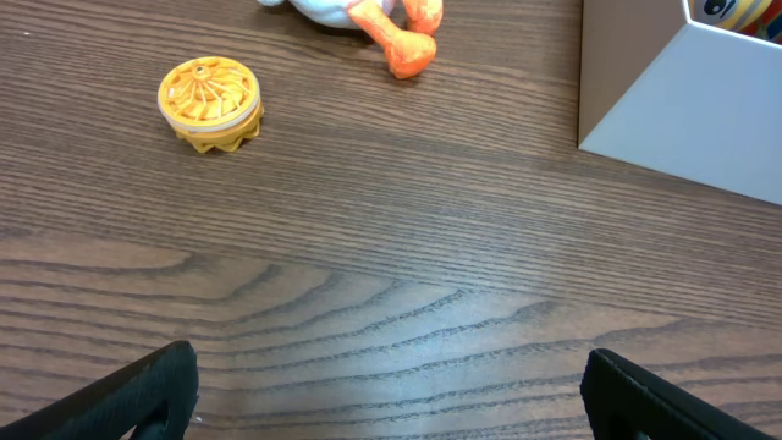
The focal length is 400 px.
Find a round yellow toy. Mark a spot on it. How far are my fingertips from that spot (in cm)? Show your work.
Where the fingertips would meet: pixel (389, 361), depth ≈ 9.5 cm
Round yellow toy: pixel (210, 104), depth ≈ 20.2 cm
Ahead = object depth - fingertip depth = 20.2 - 9.5 = 10.7 cm
Right of the fingertips ≈ -9.2 cm
Down from the fingertips ≈ -9.3 cm
Straight-line distance = √(ahead² + right² + down²) = √(10.7² + (-9.2)² + (-9.3)²) = 16.9 cm
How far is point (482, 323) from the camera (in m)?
0.194
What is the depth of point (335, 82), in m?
0.252
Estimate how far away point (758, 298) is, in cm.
21.8
